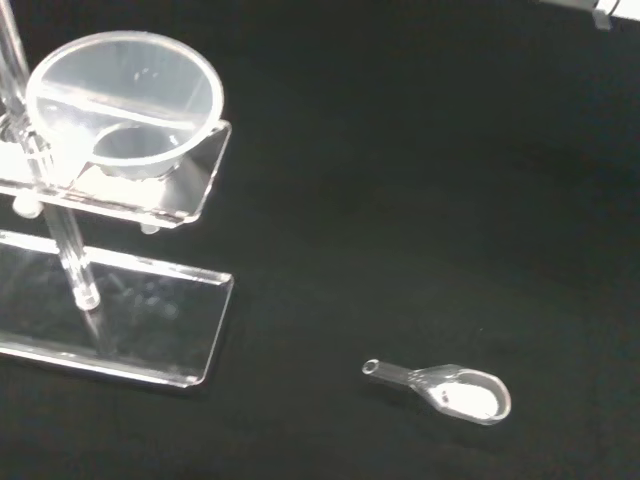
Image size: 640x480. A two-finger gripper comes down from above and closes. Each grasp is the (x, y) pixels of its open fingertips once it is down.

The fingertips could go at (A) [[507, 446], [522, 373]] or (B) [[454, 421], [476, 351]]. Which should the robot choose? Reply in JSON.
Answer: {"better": "B", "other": "slips"}

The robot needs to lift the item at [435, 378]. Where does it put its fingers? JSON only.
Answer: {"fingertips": [[429, 409], [440, 359]]}

